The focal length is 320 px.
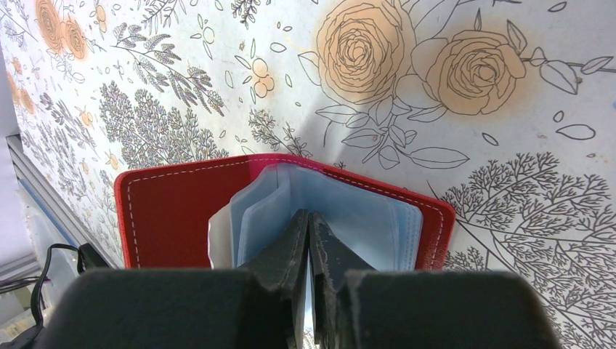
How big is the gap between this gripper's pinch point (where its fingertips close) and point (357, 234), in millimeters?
25

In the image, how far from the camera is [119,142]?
253mm

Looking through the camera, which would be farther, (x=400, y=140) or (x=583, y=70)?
(x=400, y=140)

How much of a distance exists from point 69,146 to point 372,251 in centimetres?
33.4

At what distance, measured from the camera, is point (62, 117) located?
302 mm

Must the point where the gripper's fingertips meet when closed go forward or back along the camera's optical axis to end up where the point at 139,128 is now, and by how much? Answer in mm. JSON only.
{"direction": "forward", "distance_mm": 77}

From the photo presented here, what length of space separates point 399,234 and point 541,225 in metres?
0.049

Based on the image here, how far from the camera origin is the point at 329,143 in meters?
0.140

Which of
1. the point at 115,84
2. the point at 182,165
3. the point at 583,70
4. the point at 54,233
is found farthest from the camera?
the point at 54,233

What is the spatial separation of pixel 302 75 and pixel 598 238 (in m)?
0.119

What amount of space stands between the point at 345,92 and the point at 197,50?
9.1 centimetres

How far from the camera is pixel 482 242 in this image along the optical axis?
0.381ft

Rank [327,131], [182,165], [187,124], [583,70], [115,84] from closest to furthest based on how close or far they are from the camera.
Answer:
[583,70] → [182,165] → [327,131] → [187,124] → [115,84]

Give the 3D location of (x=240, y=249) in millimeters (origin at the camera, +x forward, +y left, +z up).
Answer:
(108, 24, -25)

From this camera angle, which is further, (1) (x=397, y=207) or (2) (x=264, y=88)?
(2) (x=264, y=88)

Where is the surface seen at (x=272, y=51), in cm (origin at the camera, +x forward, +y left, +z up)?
(14.0, 1.7, 5.7)

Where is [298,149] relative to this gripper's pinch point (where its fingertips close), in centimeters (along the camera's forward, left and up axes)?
(0.1, 0.5, 3.2)

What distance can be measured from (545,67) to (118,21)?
9.08 inches

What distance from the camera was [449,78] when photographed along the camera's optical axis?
104mm

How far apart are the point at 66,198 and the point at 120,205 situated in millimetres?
372

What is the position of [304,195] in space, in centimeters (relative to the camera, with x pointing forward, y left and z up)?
(14.8, 0.3, -0.8)

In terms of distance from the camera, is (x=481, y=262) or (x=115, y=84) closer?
(x=481, y=262)

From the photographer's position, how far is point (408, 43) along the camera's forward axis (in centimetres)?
10.8

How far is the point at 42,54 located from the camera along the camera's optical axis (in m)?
0.280

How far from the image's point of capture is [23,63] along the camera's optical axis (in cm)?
31.1

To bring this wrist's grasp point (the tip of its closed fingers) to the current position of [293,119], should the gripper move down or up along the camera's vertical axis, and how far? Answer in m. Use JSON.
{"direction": "up", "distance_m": 0.045}

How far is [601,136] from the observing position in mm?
88
